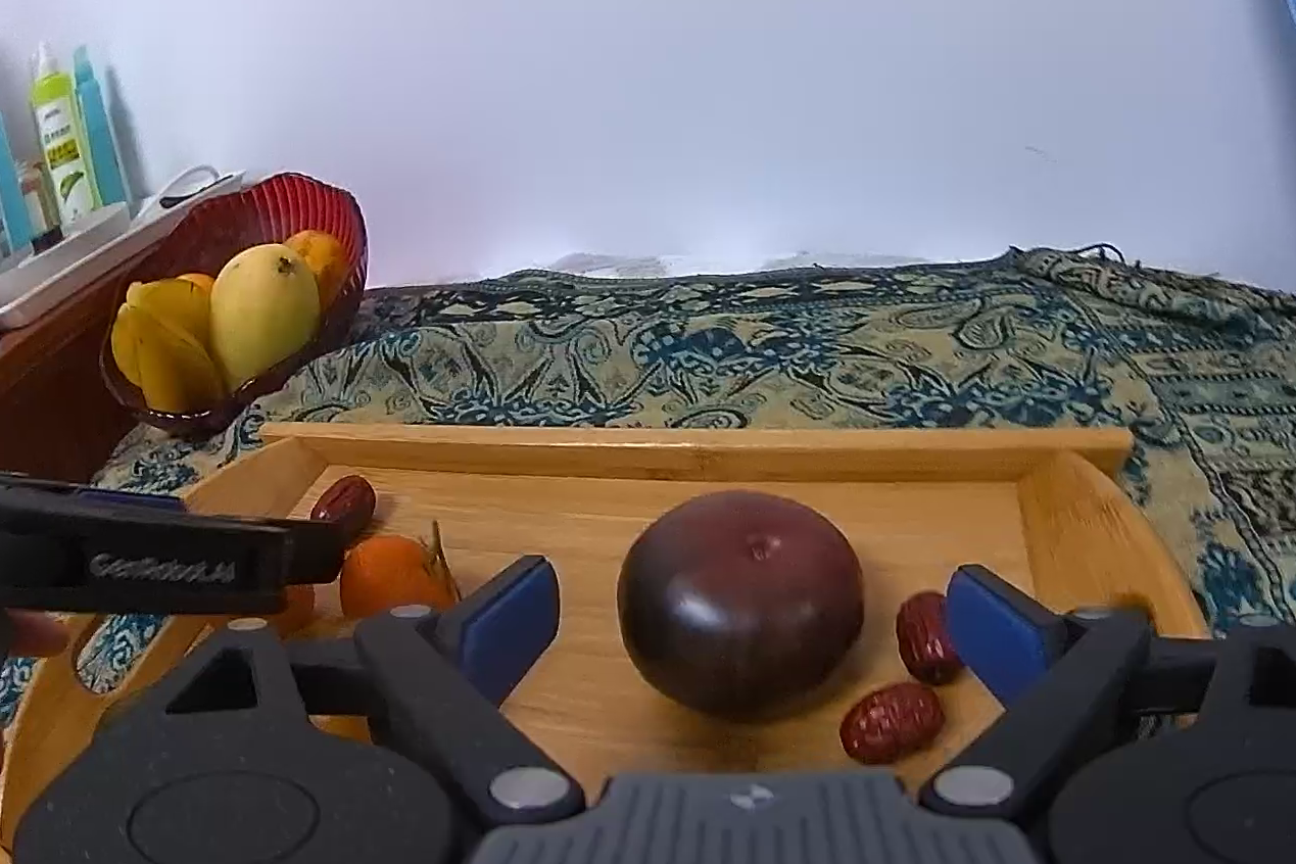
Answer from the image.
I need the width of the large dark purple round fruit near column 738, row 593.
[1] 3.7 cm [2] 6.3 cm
2
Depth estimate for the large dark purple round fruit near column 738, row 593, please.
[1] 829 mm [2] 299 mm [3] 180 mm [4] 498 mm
3
